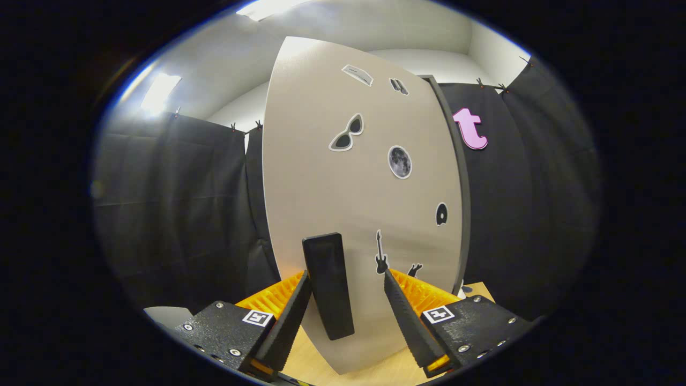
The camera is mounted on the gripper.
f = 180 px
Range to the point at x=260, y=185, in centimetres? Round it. Approximately 111 centimetres.
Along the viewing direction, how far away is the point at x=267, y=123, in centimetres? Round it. 14 centimetres or so.
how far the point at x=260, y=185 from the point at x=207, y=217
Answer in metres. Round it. Just about 0.46 metres.
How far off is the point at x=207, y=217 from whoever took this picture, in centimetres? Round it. I'd estimate 80 centimetres.
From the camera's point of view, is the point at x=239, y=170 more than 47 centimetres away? yes
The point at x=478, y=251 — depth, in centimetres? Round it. I'd say 75 centimetres.
